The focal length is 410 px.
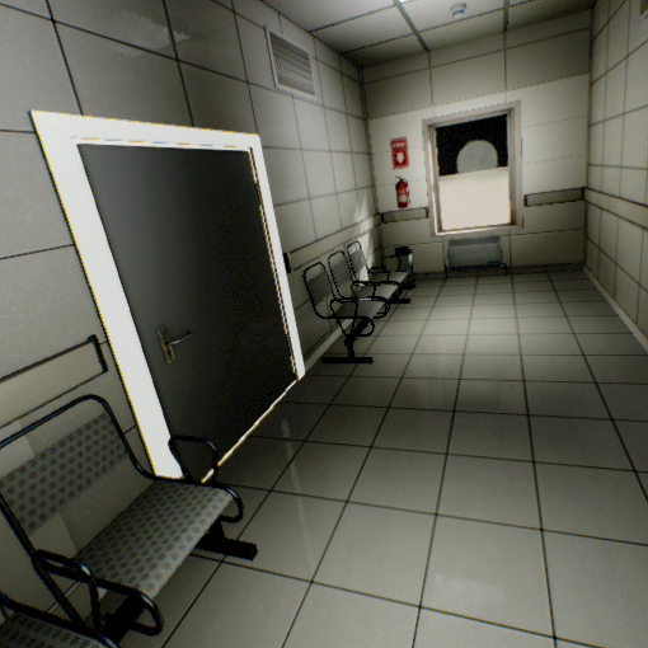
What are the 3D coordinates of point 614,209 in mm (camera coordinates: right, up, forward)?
(2963, 1174, 3961)

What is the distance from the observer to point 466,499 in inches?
86.0

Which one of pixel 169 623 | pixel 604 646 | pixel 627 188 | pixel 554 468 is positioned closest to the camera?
pixel 604 646

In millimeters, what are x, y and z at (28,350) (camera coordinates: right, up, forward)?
(-1235, -106, 1780)

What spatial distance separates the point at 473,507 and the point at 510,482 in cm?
29

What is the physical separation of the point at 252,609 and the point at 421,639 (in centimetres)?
74

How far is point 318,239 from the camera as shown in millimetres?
4377

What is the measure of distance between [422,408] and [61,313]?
2384 millimetres

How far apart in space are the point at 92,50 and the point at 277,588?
2.75 m

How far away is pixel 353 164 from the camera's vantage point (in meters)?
5.58

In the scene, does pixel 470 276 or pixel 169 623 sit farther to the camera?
pixel 470 276

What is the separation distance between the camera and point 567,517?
1.96m

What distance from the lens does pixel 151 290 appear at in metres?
2.35

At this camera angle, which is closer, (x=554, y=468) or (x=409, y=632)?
(x=409, y=632)

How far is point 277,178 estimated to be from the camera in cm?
368

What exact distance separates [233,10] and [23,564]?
3688mm

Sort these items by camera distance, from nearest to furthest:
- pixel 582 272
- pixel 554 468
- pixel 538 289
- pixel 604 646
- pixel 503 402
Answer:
pixel 604 646 → pixel 554 468 → pixel 503 402 → pixel 538 289 → pixel 582 272

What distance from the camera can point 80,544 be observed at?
1.98 meters

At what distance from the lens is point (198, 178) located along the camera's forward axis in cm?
271

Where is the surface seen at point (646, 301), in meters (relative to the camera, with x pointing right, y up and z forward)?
(2.75, 0.19, 3.32)

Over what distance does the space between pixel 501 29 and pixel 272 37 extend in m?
3.33

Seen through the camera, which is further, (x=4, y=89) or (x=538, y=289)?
(x=538, y=289)

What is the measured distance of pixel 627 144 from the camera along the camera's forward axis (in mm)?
3645
